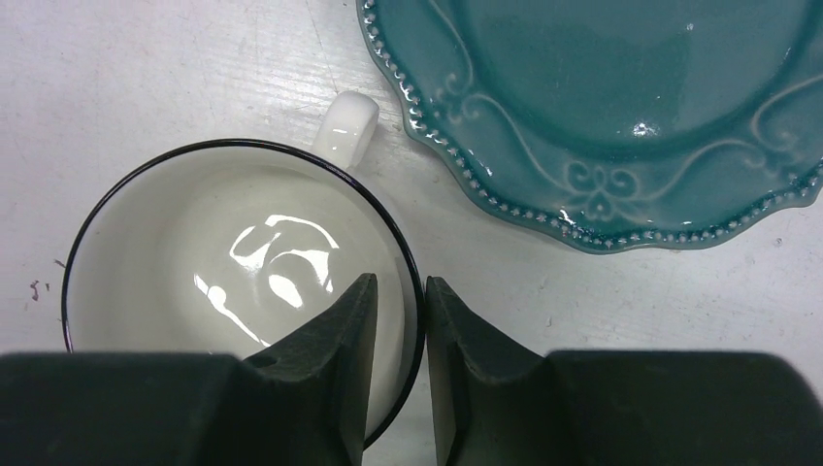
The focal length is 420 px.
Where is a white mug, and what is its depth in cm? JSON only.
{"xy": [227, 242], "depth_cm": 16.0}
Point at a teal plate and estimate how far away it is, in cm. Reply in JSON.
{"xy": [618, 116], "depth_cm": 15.9}
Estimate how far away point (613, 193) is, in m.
0.153
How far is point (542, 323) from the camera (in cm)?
17.9
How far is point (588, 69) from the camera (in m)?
0.157
